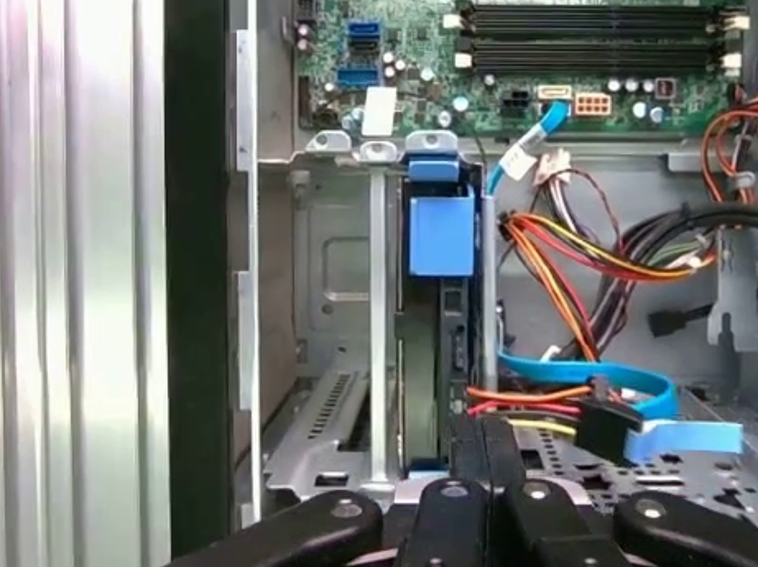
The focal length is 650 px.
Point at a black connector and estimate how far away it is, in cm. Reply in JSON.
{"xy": [605, 421], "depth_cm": 16.5}
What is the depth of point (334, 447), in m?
0.256
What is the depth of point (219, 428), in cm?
20.1
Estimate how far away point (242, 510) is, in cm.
20.8
